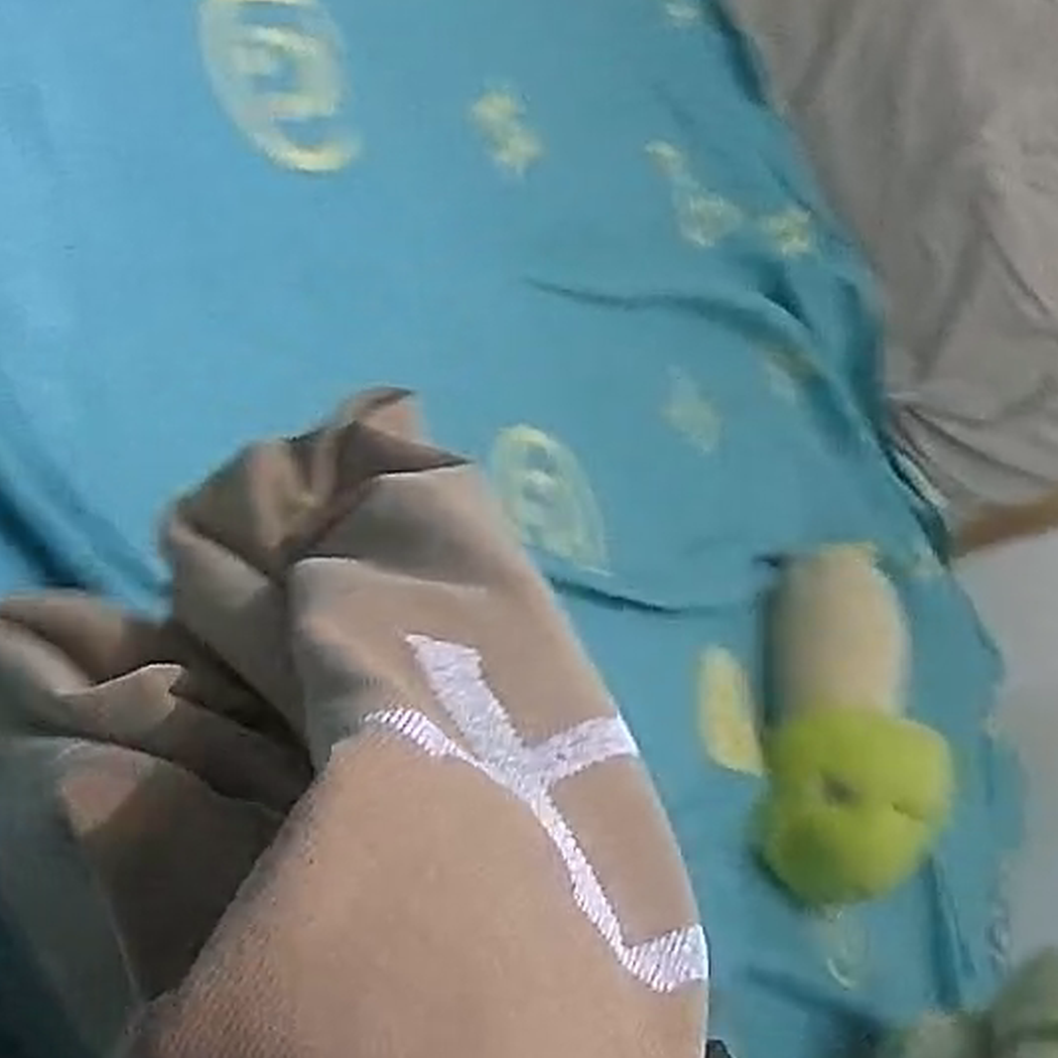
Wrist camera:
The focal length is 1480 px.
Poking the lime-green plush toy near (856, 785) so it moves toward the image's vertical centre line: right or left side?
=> Right.
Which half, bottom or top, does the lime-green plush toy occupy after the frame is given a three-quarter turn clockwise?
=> Top.
